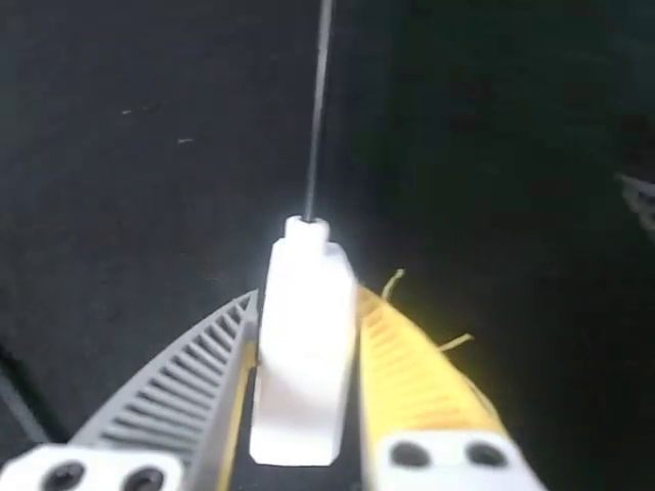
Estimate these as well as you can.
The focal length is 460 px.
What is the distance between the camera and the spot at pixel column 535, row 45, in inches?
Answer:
5.4 inches
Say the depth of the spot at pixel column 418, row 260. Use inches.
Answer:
5.6 inches
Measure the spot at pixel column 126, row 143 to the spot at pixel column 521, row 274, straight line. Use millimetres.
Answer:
125 millimetres
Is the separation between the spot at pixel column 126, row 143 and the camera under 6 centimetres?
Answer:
no
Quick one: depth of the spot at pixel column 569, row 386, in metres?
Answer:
0.144 metres
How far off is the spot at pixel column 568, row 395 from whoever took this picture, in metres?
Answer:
0.144 metres
